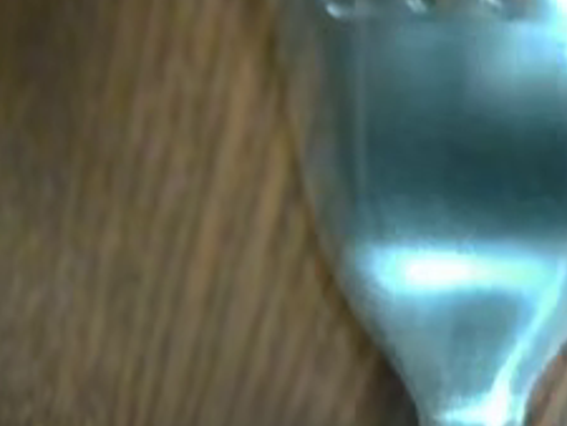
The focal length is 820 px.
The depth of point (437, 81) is 72 mm.
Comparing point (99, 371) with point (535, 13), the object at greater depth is point (99, 371).
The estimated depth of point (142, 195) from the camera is 86 mm.
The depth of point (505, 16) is 68 mm.
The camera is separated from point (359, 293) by 81 mm.
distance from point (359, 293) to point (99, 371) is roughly 32 mm
